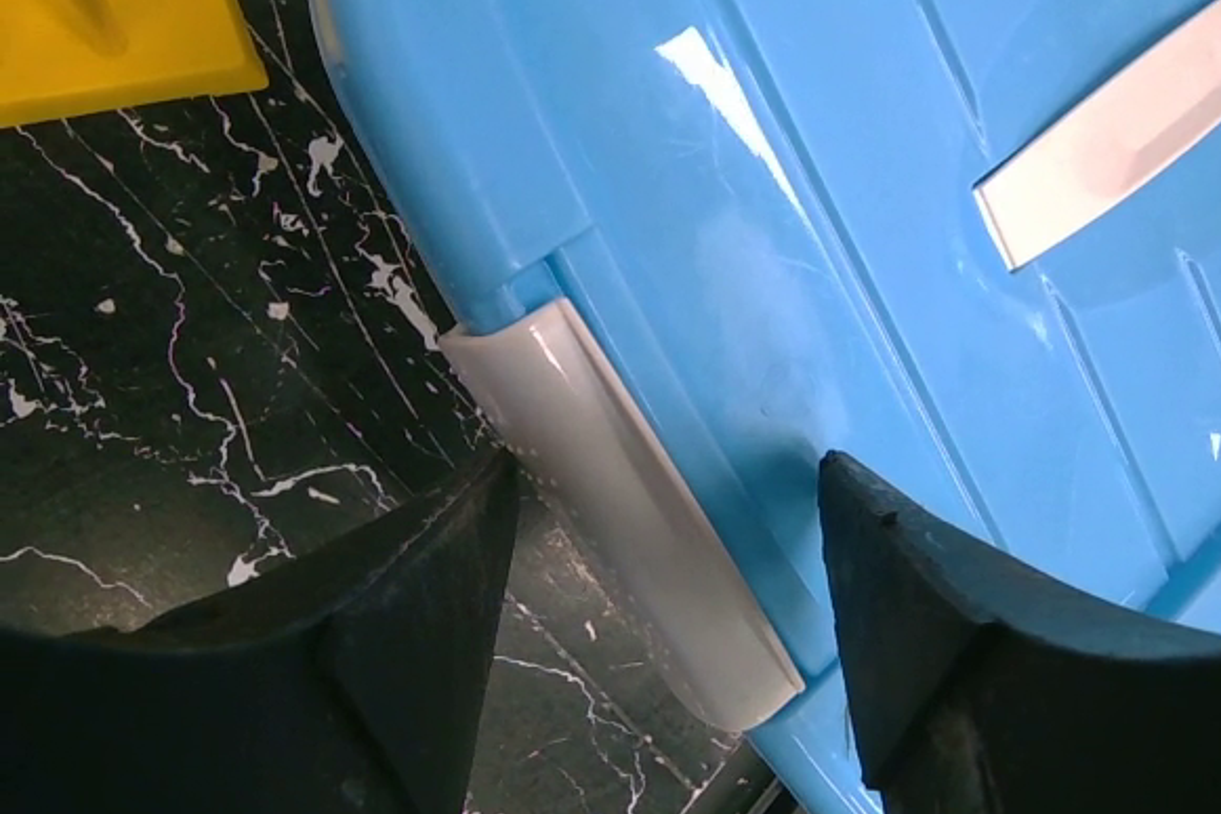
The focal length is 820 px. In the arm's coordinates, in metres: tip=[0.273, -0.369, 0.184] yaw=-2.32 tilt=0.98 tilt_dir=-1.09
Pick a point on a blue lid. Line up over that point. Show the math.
Blue lid: at (698, 95)
Spot straight below the gripper: (665, 467)
Gap right in the picture: about 0.000 m
Gap up in the picture: about 0.065 m
Picture right, in the arm's axes = (cos(yaw), sin(yaw)) = (cos(-2.32), sin(-2.32)) = (-0.681, -0.732)
Picture up, in the arm's axes = (-sin(yaw), cos(yaw)) = (0.732, -0.681)
Move = gap right * picture right + gap up * picture up = 0.000 * (-0.681, -0.732) + 0.065 * (0.732, -0.681) = (0.048, -0.044) m
Target = tip + move = (0.273, -0.369) + (0.048, -0.044) = (0.321, -0.413) m
Length of the move = sqrt(0.048^2 + (-0.044)^2) = 0.065 m
Lined up before moving (within 0.02 m)? 0.065 >= 0.02, so no
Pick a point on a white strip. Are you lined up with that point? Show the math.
White strip: at (1165, 102)
Spot straight below the gripper: (665, 467)
Gap right in the picture: about 0.120 m
Gap up in the picture: about 0.082 m
Picture right, in the arm's axes = (cos(yaw), sin(yaw)) = (cos(-2.32), sin(-2.32)) = (-0.681, -0.732)
Picture up, in the arm's axes = (-sin(yaw), cos(yaw)) = (0.732, -0.681)
Move = gap right * picture right + gap up * picture up = 0.120 * (-0.681, -0.732) + 0.082 * (0.732, -0.681) = (-0.022, -0.144) m
Target = tip + move = (0.273, -0.369) + (-0.022, -0.144) = (0.251, -0.513) m
Length of the move = sqrt((-0.022)^2 + (-0.144)^2) = 0.146 m
Lined up (within 0.02 m)? 0.146 >= 0.02, so no
